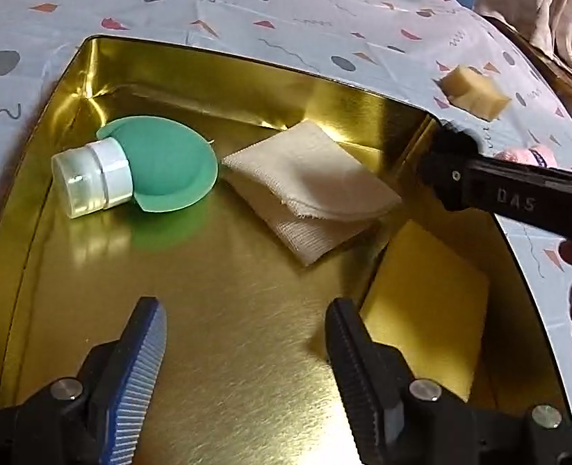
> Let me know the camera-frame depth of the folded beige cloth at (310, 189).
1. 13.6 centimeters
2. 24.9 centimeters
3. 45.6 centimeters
2
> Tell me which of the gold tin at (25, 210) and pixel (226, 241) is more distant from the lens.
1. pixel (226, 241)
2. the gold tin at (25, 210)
1
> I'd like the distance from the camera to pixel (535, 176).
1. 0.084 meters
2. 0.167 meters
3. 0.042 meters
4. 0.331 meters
2
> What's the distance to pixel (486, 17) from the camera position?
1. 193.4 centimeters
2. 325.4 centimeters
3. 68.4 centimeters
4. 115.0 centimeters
4
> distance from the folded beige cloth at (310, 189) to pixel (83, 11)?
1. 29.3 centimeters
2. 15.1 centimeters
1
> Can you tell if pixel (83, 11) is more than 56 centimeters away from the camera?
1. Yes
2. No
2
